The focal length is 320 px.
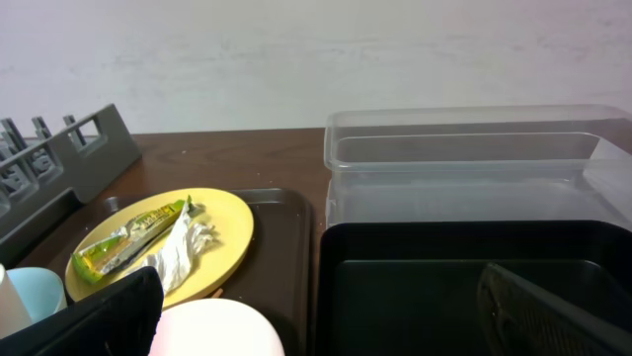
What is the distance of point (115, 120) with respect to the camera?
50.9cm

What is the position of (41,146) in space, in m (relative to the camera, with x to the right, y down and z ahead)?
(-0.329, -0.036, 0.385)

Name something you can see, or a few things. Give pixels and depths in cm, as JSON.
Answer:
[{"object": "tub", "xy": [474, 168], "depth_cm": 28.2}, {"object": "plate", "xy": [222, 232], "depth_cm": 36.0}, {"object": "black tray", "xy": [444, 267], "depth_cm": 30.3}, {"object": "white bowl", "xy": [218, 331], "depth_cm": 23.3}]

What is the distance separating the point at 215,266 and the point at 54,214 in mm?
238

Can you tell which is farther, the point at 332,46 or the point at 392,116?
the point at 332,46

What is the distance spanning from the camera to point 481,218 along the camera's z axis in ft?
1.14

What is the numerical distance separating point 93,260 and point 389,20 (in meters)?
0.52

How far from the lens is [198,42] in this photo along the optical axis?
0.55 metres

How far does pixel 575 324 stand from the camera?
0.06 meters

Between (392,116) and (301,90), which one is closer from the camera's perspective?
(392,116)

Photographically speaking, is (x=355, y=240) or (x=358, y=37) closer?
(x=355, y=240)

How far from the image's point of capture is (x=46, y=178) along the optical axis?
388mm

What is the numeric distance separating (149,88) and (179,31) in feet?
0.42

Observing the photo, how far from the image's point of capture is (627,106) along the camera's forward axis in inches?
21.74

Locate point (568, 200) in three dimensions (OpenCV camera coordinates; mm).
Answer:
(298, 28, 370)

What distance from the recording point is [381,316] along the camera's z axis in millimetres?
265

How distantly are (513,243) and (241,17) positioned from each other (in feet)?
1.65

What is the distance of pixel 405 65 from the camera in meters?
0.55
